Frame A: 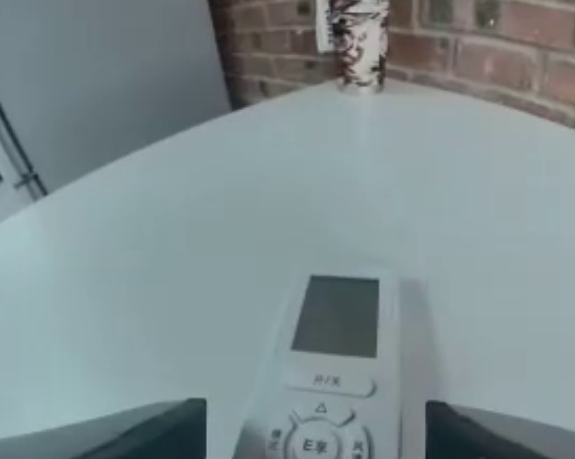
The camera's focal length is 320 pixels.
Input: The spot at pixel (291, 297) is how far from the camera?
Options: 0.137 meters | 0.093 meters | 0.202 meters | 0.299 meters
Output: 0.137 meters
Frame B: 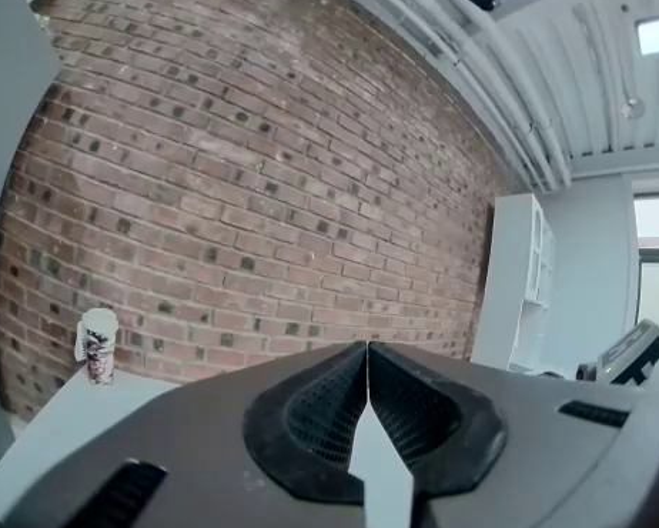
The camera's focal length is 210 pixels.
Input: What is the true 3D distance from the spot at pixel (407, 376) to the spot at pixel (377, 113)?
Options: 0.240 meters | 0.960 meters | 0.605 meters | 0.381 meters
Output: 0.960 meters
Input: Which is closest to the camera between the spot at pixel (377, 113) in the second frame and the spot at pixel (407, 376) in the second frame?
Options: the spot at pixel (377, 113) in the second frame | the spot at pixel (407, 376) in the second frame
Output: the spot at pixel (407, 376) in the second frame
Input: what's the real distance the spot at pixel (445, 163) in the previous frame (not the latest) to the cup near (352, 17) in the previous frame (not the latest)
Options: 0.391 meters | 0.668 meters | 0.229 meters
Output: 0.229 meters
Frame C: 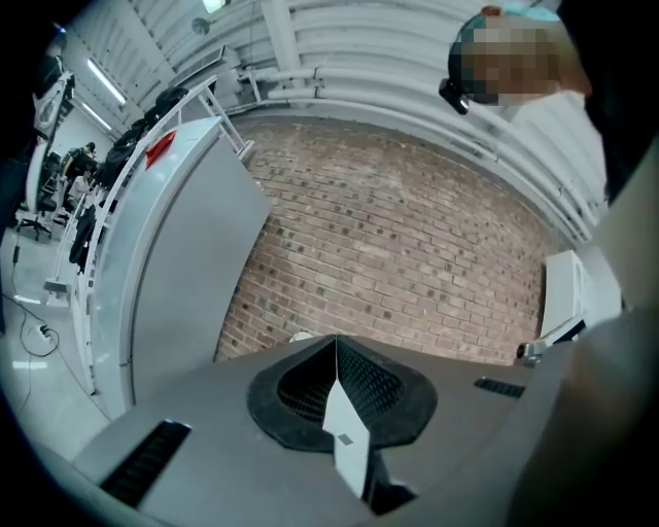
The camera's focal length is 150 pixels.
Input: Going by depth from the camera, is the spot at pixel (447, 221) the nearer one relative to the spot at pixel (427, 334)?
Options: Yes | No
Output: No
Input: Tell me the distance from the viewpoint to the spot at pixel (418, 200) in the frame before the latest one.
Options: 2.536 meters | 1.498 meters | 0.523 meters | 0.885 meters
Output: 0.885 meters
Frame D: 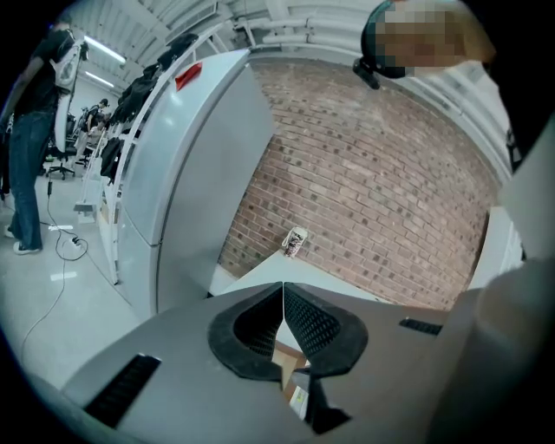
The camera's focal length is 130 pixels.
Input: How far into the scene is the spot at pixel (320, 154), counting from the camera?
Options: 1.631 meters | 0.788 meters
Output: 0.788 meters
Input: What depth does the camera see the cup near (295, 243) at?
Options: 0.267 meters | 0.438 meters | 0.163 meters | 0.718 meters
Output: 0.718 meters
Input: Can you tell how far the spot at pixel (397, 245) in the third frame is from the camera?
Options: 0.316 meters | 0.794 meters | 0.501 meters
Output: 0.794 meters
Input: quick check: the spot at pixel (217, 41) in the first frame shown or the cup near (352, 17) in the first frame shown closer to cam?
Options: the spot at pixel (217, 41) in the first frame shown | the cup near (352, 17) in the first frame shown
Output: the cup near (352, 17) in the first frame shown
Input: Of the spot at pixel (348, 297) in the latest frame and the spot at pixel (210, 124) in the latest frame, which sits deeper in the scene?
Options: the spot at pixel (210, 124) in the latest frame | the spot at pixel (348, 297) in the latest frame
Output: the spot at pixel (210, 124) in the latest frame
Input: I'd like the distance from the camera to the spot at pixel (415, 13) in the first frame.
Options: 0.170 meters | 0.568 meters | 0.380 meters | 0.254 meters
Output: 0.380 meters
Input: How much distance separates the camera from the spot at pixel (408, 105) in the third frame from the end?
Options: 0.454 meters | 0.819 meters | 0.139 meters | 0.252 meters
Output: 0.819 meters
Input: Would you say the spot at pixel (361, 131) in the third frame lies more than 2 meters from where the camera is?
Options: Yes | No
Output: No
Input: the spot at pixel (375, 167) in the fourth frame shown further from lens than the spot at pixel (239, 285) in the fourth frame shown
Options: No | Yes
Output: Yes
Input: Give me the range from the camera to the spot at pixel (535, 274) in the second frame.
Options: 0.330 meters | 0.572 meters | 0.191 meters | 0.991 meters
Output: 0.991 meters
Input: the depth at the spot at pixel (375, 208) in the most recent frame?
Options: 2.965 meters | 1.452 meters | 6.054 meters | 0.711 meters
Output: 0.711 meters
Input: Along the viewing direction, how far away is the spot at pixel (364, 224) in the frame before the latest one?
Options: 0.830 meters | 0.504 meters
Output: 0.830 meters
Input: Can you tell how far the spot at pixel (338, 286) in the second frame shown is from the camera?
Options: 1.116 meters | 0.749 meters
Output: 0.749 meters
